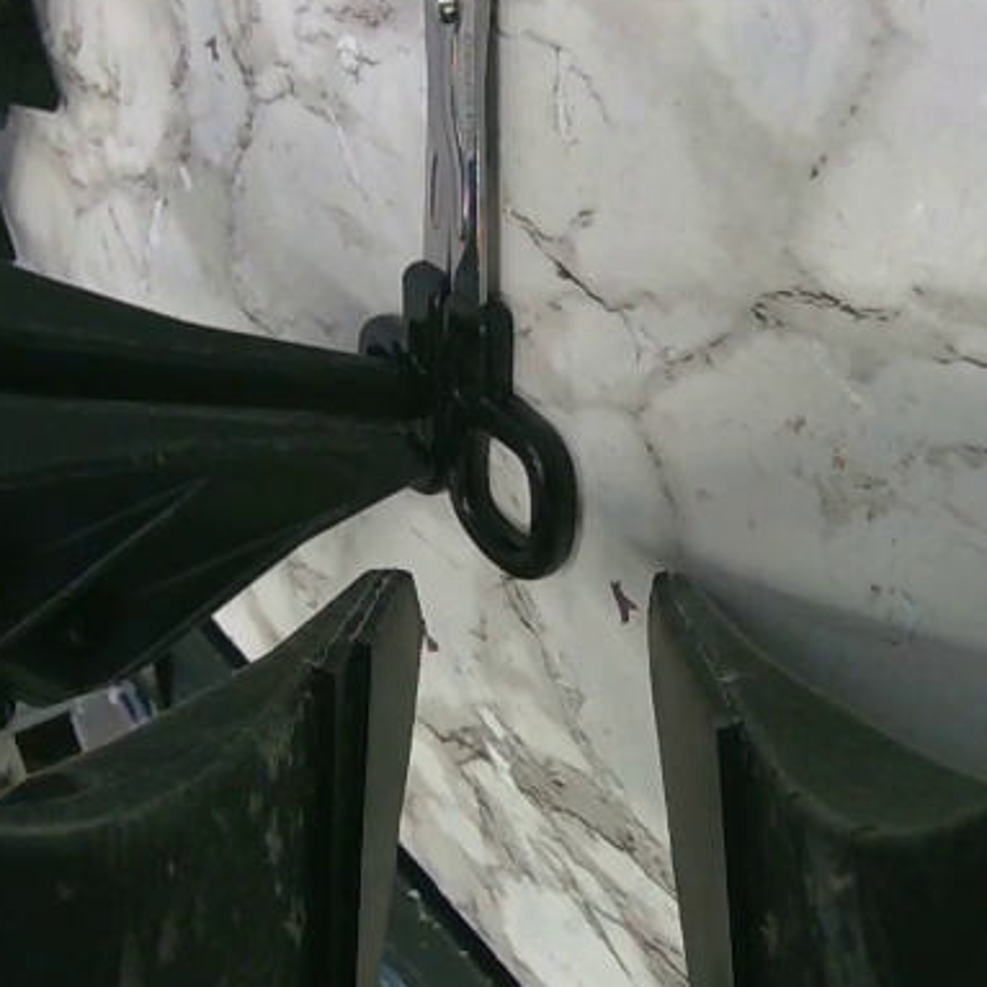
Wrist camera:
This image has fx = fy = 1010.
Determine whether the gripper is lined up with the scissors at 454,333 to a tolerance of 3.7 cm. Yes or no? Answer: yes
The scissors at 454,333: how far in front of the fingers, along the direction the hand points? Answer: 1.7 in
